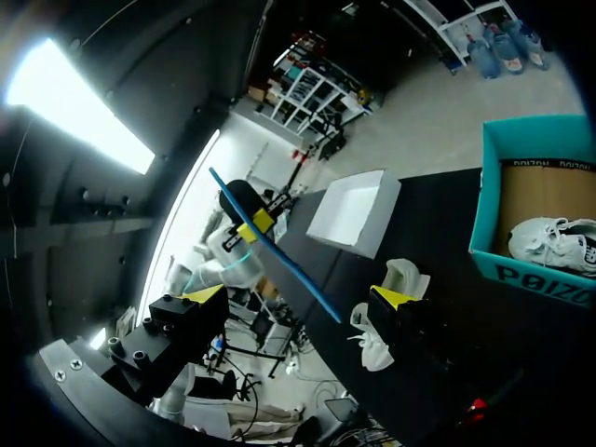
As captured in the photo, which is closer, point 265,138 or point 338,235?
point 338,235

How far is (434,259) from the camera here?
0.41 meters

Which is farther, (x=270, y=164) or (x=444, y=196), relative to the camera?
(x=270, y=164)

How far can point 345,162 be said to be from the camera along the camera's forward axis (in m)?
3.17

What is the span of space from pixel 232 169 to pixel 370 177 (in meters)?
4.41

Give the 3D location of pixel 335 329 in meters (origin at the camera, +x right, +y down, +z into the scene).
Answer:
(0.122, 0.373, 0.590)

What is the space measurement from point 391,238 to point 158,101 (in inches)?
155.98

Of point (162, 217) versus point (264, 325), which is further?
point (162, 217)

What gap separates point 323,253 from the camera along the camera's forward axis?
90.3cm

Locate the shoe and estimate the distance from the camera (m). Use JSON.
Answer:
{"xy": [372, 346], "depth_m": 0.365}

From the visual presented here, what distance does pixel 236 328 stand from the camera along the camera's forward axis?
2131 mm

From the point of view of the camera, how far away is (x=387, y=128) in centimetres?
240.4

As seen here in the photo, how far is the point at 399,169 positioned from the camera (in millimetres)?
1872

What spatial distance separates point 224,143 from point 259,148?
0.90 meters

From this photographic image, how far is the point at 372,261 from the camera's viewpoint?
1.999ft

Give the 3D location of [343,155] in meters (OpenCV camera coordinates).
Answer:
(0.777, -1.146, 3.364)

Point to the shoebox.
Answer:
(536, 271)

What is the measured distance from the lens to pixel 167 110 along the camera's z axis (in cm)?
279.6

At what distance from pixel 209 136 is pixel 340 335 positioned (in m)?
5.12

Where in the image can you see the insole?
(274, 251)
